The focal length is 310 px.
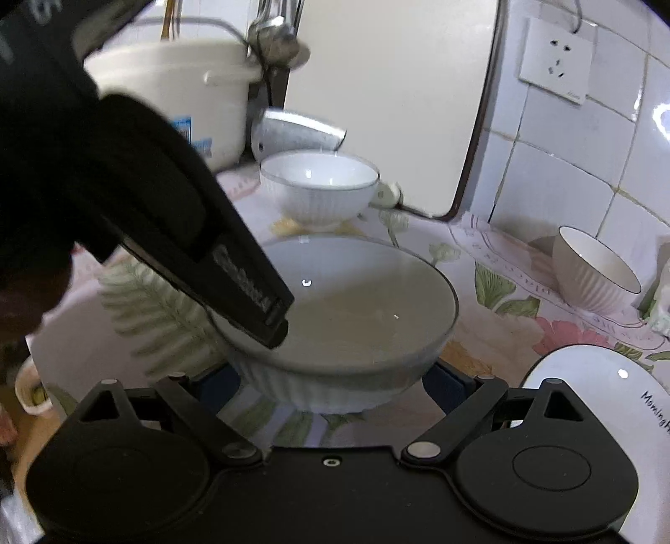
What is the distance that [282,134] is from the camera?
0.399 meters

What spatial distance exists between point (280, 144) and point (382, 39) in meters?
0.205

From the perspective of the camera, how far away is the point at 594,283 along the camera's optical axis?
213 millimetres

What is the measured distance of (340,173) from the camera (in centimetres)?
33.0

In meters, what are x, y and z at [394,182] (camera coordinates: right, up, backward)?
(0.077, 0.134, -0.361)

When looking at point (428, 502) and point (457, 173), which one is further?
point (457, 173)

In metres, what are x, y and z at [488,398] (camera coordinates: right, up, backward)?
(0.044, -0.030, -0.076)

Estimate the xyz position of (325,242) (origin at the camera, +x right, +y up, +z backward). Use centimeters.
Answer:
(-0.3, 2.8, -17.8)

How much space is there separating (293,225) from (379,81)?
21.3cm

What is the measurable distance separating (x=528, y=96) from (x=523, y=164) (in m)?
0.091

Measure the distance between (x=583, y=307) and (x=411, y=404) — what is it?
0.231 m

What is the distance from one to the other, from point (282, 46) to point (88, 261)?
1.176 feet

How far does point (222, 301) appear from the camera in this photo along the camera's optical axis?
0.070m

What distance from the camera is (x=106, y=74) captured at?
0.715 feet

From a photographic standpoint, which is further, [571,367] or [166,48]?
[166,48]

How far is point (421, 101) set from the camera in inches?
11.97

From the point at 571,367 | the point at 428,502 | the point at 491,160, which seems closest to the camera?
the point at 428,502

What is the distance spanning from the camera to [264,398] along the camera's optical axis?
6.37 inches

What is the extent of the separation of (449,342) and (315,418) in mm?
111

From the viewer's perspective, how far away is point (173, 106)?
284 mm

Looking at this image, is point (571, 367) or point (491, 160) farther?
point (491, 160)

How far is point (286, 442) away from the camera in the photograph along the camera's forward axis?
14.3cm

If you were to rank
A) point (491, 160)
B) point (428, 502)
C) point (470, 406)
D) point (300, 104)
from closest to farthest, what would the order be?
point (428, 502)
point (470, 406)
point (491, 160)
point (300, 104)
